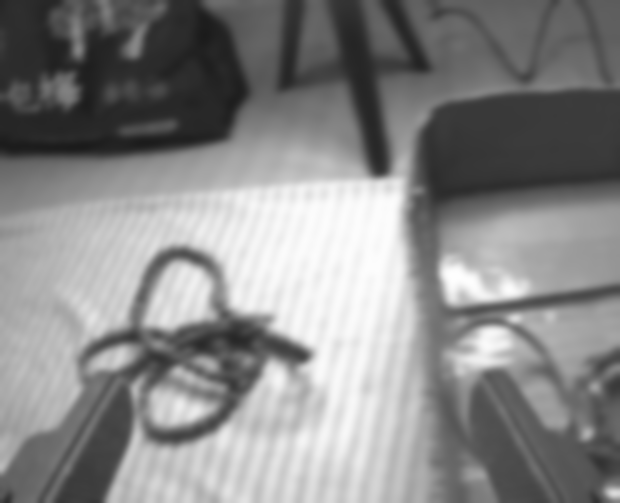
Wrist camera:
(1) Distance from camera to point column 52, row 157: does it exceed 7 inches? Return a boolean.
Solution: true
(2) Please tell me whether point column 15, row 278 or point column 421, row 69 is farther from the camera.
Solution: That would be point column 421, row 69.
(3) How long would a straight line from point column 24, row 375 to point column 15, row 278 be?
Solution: Around 3.2 inches.
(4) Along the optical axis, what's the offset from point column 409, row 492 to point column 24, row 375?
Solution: Looks like 2.9 inches.
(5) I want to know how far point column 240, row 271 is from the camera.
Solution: Roughly 12.2 inches from the viewpoint.
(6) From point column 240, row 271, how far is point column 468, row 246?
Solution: Looks like 4.9 inches.
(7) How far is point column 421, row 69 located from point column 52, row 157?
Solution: Estimated: 12.1 inches.
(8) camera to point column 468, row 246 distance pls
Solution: It's about 11.1 inches away.
